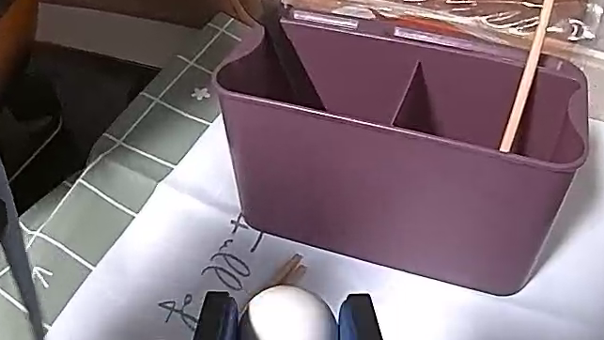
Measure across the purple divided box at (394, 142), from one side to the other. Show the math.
Actual size: about 13.1 cm
Edge pixels: (371, 261), (416, 36)
Apparent size = sqrt((416 - 371)^2 + (261 - 36)^2) = 229 px
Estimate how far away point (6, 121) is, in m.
0.440
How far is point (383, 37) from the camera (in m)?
0.323
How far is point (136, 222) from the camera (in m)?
0.367
